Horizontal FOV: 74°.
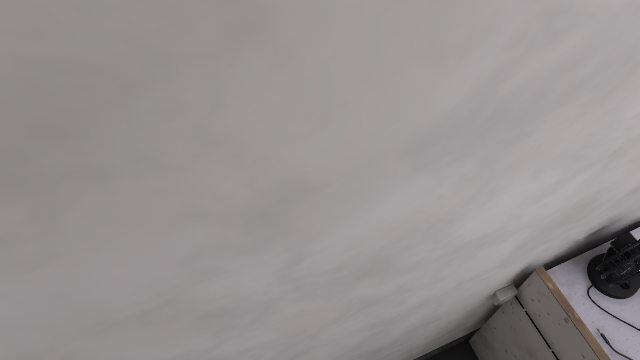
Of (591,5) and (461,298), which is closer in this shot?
(591,5)

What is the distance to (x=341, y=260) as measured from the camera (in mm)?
506

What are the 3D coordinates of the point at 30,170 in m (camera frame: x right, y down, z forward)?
(-0.151, -0.005, 0.222)

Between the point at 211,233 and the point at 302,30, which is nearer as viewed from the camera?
the point at 302,30

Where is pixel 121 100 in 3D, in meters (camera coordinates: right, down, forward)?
(-0.098, -0.039, 0.209)

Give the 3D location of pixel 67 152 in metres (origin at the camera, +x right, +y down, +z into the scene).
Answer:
(-0.132, -0.014, 0.222)

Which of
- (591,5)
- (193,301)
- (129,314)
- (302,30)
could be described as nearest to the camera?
(302,30)

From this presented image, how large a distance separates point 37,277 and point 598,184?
29.69 inches

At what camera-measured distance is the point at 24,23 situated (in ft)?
0.539

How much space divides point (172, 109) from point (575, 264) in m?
1.144

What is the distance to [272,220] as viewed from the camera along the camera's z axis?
14.31 inches

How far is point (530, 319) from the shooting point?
1125mm

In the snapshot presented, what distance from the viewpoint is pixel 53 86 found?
18.9 cm

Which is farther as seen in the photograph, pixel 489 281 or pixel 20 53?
pixel 489 281

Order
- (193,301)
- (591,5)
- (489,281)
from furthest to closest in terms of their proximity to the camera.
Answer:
(489,281), (193,301), (591,5)

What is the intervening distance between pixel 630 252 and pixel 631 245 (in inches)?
2.23

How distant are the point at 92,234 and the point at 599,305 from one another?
3.724 ft

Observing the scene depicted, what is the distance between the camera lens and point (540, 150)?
0.472 metres

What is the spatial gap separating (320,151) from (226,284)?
0.201 metres

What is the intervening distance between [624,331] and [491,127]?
2.981ft

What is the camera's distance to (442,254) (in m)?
0.656

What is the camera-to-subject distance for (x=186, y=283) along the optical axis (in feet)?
1.297

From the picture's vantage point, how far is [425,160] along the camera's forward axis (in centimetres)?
38.5
